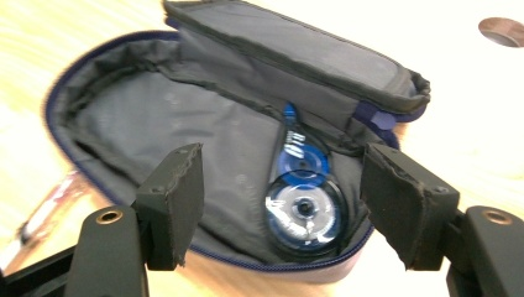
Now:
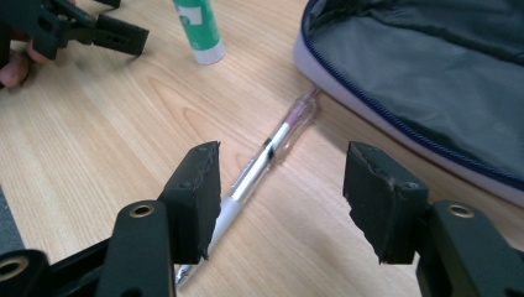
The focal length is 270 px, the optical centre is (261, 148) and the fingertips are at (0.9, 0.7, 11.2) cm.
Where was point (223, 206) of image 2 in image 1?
out of view
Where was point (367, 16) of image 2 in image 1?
[157, 72]
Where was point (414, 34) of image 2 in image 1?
[195, 88]
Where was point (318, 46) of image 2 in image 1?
[87, 115]
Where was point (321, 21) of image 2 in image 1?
[105, 83]
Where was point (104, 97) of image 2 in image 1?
out of view
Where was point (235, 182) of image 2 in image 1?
out of view
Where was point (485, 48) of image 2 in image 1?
[245, 102]
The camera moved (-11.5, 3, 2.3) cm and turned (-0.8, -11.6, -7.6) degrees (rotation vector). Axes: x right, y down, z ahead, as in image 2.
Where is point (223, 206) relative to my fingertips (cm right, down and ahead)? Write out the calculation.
In image 1: out of view, so can't triangulate
Depth by eye ≈ 14.5 cm
Right of the camera = (x − centre x) × depth / focal length = (223 − 261) × 14.5 / 270 = -2.0 cm
Down from the camera = (y − centre y) × depth / focal length = (206 − 148) × 14.5 / 270 = 3.1 cm
Offset = (right, down, depth) − fingertips = (-2.0, 3.1, 14.5) − (0.9, 0.7, 11.2) = (-2.9, 2.4, 3.3) cm
Would the fingertips close on that exact spot? no
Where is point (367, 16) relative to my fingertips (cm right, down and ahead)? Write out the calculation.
In image 1: (157, 72)
Lens distortion: small
With the camera's turn undone = (157, 72) rotated by (0.8, 11.6, 7.6) degrees = (226, 63)
Shift in x = 226 − 367 = -141 px
Pixels from centre = 226 − 261 = -35 px
Depth = (focal length × move right − pixels from centre × move ahead) / shift = (270 × (-11.5) − (-35) × 2.3) / (-141) = (-3105 − (-80.5)) / (-141) = -3024.5 / (-141) = 21.5 cm
Right of the camera = (x − centre x) × depth / focal length = (367 − 261) × 21.5 / 270 = 8.4 cm
Down from the camera = (y − centre y) × depth / focal length = (16 − 148) × 21.5 / 270 = -10.5 cm
Offset = (right, down, depth) − fingertips = (8.4, -10.5, 21.5) − (0.9, 0.7, 11.2) = (7.5, -11.2, 10.3) cm
Would the fingertips close on that exact spot? no
